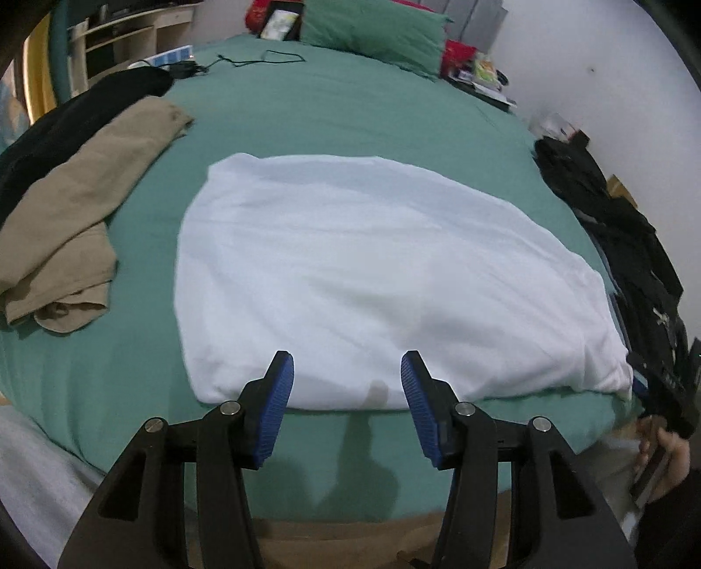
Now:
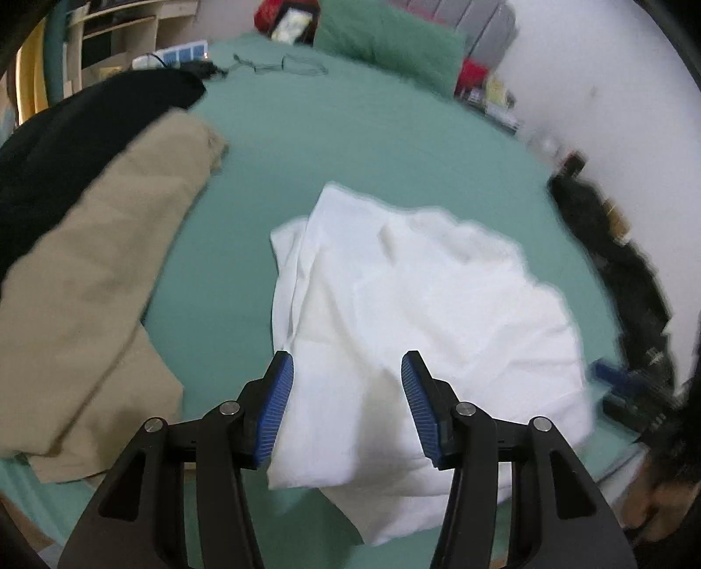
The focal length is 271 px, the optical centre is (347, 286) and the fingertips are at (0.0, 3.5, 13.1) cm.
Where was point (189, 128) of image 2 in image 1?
[157, 106]
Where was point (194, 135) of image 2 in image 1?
[161, 110]
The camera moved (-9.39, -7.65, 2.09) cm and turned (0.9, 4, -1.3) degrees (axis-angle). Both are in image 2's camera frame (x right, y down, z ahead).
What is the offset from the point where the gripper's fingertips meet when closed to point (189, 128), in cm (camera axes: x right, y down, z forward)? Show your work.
Match in image 1: (157, 106)
Lens distortion: too large to triangulate
Depth by eye ≈ 16.1 cm
Right of the camera ≈ -12.6 cm
Down from the camera ≈ -12.5 cm
From the fingertips = (right, down, depth) - fingertips = (-12.6, -12.5, 16.1) - (0.0, 3.5, 13.1) = (-12.6, -16.0, 3.0) cm
If I closed now, would that point be between the fingertips? no
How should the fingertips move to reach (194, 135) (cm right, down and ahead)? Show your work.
Match in image 1: (161, 110)
Lens distortion: too large to triangulate
Depth by eye ≈ 16.5 cm
Right of the camera ≈ -12.1 cm
Down from the camera ≈ -11.9 cm
From the fingertips = (right, down, depth) - fingertips = (-12.1, -11.9, 16.5) - (0.0, 3.5, 13.1) = (-12.1, -15.4, 3.4) cm
If I closed now, would that point be between the fingertips? no
